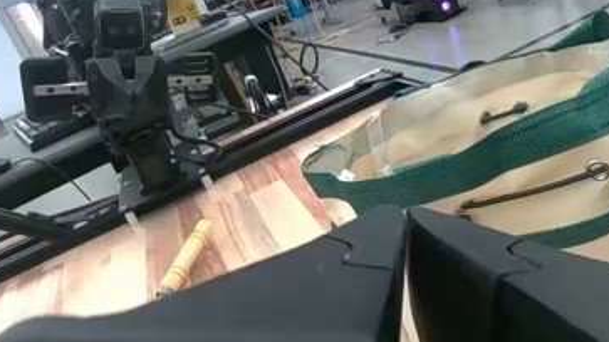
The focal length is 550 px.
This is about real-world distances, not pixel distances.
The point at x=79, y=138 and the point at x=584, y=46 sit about 96cm from each other.
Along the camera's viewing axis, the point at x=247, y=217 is 61cm out.
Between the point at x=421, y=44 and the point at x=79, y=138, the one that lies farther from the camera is the point at x=421, y=44.
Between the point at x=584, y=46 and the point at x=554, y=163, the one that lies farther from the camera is the point at x=584, y=46.
